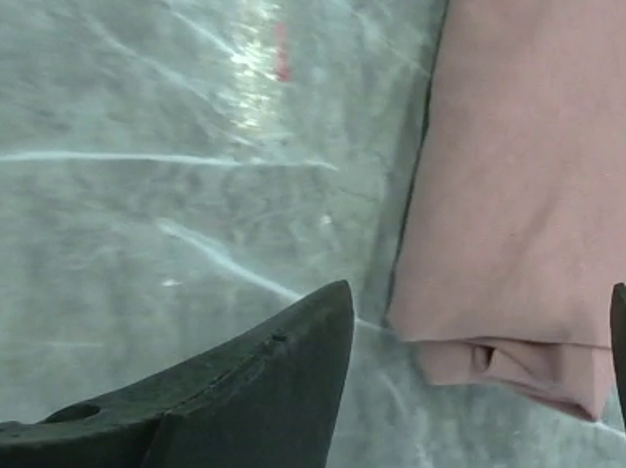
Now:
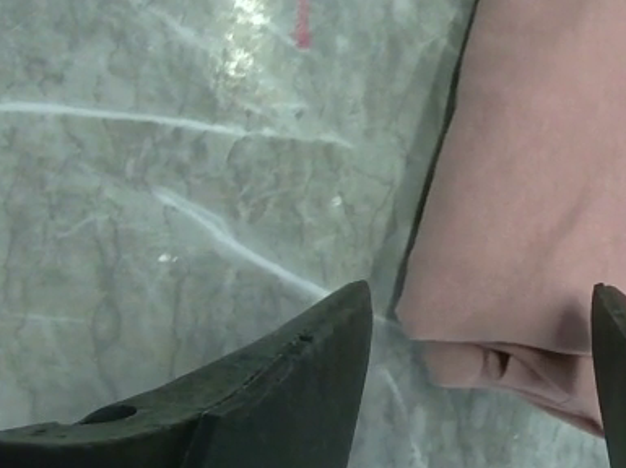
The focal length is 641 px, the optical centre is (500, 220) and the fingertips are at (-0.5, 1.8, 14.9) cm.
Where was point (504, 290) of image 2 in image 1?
[484, 288]
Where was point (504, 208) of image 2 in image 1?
[479, 212]
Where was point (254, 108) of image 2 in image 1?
[242, 140]
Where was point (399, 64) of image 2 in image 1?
[374, 89]
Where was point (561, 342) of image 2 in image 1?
[541, 331]
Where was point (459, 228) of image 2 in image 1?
[438, 234]
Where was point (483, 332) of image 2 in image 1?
[468, 329]
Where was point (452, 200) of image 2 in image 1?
[430, 209]
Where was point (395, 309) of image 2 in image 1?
[387, 315]
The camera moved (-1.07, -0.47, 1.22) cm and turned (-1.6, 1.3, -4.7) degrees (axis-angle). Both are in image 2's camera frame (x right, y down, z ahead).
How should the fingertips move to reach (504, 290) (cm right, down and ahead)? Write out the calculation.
Match in image 1: (484, 288)
Lens distortion: small
With the camera's turn undone = (484, 288) rotated by (1.6, -1.3, 4.7) degrees = (465, 268)
Shift in x = 465 - 504 = -39 px
Pixels from centre = 465 - 500 = -35 px
Depth = (focal length · move right - pixels from centre · move ahead) / shift = (641 · (-1.07) - (-35) · 1.22) / (-39) = (-685.87 - (-42.7)) / (-39) = -643.17 / (-39) = 16.5 cm
Right of the camera = (x - centre x) · depth / focal length = (504 - 500) · 16.5 / 641 = 0.1 cm
Down from the camera = (y - centre y) · depth / focal length = (290 - 220) · 16.5 / 641 = 1.8 cm
Offset = (right, down, depth) - fingertips = (0.1, 1.8, 16.5) - (-0.5, 1.8, 14.9) = (0.6, 0.0, 1.6) cm
Would the fingertips close on that exact spot? maybe
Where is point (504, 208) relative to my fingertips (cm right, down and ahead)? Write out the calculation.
Match in image 1: (479, 212)
Lens distortion: small
With the camera's turn undone = (479, 212) rotated by (1.6, -1.3, 4.7) degrees = (466, 192)
Shift in x = 466 - 504 = -38 px
Pixels from centre = 466 - 500 = -34 px
Depth = (focal length · move right - pixels from centre · move ahead) / shift = (641 · (-1.07) - (-34) · 1.22) / (-38) = (-685.87 - (-41.48)) / (-38) = -644.39 / (-38) = 17.0 cm
Right of the camera = (x - centre x) · depth / focal length = (504 - 500) · 17.0 / 641 = 0.1 cm
Down from the camera = (y - centre y) · depth / focal length = (208 - 220) · 17.0 / 641 = -0.3 cm
Offset = (right, down, depth) - fingertips = (0.1, -0.3, 17.0) - (-0.5, 1.8, 14.9) = (0.6, -2.1, 2.1) cm
Would the fingertips close on that exact spot? no
